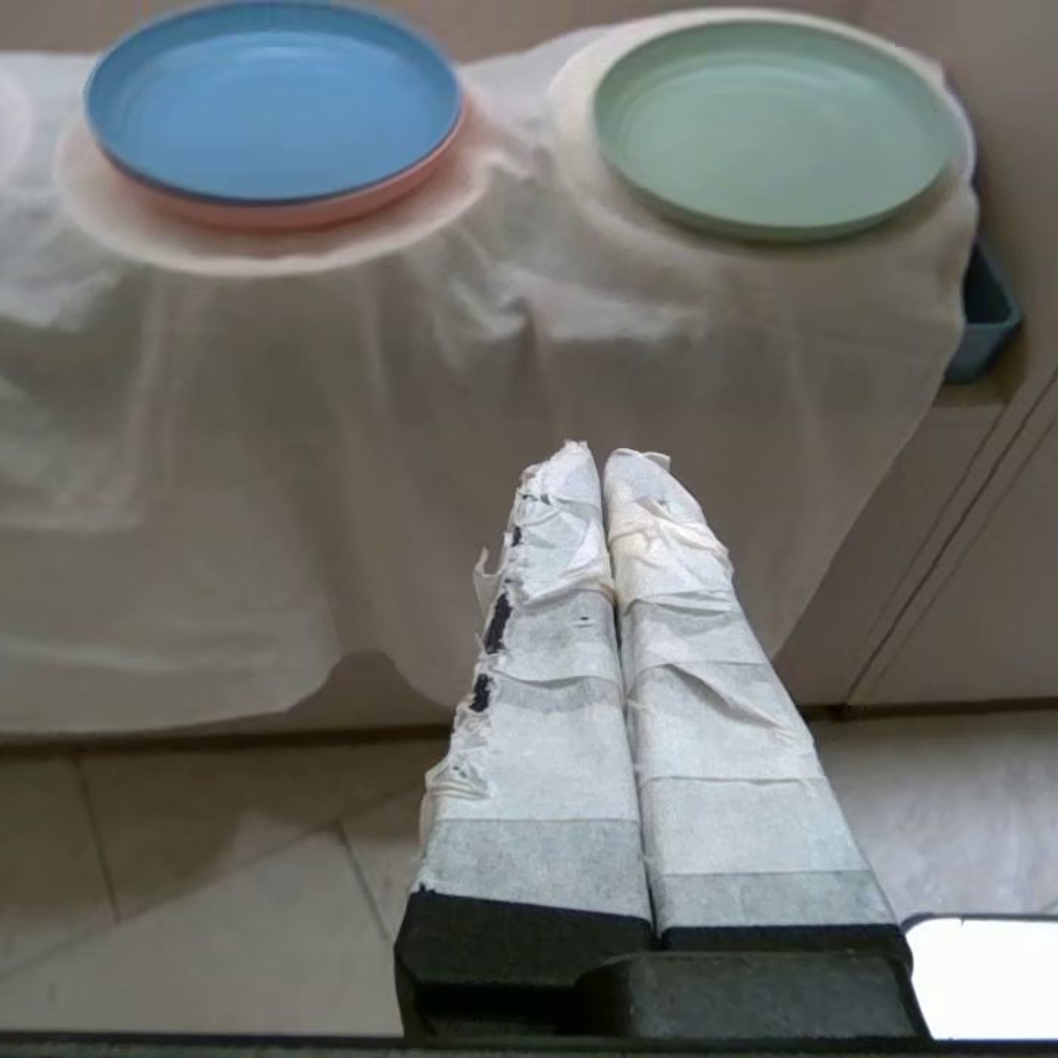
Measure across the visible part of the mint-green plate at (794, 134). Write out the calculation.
Physical size ≈ 20.6 cm
Opposite edges: (594, 112), (964, 153)
Size in pixels = √((964 − 594)² + (153 − 112)²) = 372 px
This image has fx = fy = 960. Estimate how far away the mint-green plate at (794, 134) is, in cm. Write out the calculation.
Distance = focal length × physical size / size in pixels = 960 × 20.6 / 372 = 53.2 cm
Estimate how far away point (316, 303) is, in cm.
47.0
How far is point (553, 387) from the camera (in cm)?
50.5
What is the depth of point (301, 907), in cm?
74.4
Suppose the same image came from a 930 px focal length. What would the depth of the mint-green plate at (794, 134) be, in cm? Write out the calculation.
Distance = focal length × physical size / size in pixels = 930 × 20.6 / 372 = 51.5 cm
